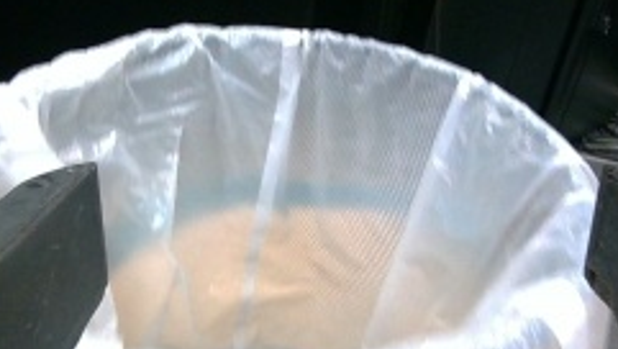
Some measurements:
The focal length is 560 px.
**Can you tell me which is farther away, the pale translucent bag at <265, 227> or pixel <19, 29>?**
pixel <19, 29>

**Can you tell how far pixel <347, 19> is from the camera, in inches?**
60.9 in

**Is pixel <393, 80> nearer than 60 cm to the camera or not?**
yes

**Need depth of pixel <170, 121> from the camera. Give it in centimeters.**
29.4 cm

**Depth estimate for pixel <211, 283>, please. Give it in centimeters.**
34.3 cm

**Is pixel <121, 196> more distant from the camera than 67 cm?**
no

